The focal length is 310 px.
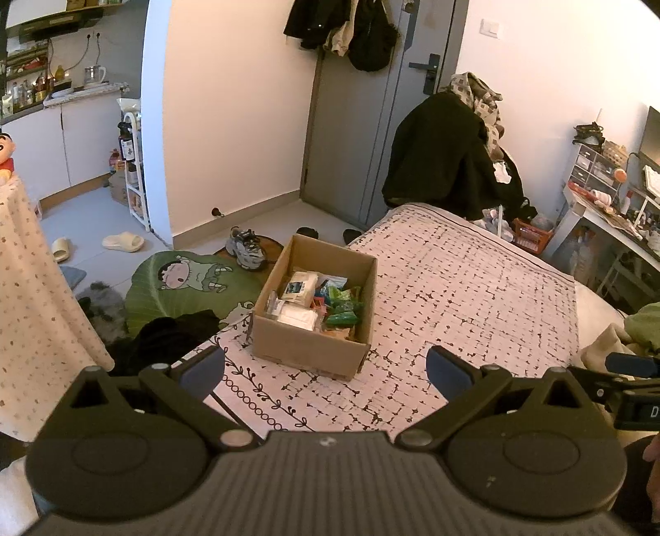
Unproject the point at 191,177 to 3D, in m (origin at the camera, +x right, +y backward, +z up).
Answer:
(-0.602, -1.219, 0.430)

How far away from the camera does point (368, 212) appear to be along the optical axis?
1.660 m

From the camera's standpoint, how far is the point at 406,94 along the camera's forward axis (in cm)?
123.7

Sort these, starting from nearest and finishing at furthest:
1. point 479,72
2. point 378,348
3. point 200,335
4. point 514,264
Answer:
point 378,348, point 514,264, point 200,335, point 479,72

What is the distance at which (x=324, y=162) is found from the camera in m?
1.699

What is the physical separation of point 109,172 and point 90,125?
0.408 meters

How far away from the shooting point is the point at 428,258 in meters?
0.691

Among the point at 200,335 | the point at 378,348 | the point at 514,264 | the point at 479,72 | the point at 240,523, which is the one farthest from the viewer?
the point at 479,72

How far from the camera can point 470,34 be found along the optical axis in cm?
91.3

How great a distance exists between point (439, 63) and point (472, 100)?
0.417 meters

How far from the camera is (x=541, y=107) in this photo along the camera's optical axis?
0.880m

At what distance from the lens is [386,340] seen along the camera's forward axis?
48.5 cm

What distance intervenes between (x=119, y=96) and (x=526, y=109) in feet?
8.087

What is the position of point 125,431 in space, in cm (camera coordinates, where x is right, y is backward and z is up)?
(-4.5, -5.1, -3.5)

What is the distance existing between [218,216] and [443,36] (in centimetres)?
138.1

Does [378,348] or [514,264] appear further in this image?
[514,264]

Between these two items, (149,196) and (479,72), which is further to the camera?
(149,196)

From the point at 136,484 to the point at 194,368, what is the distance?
2.45 inches

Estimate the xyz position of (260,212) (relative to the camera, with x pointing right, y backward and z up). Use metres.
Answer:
(-0.373, -1.662, 0.351)

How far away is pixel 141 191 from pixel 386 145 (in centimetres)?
124.9

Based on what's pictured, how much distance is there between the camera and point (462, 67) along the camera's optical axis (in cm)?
101.9

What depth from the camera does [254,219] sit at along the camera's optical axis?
162.1cm

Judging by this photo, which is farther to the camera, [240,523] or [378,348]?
[378,348]
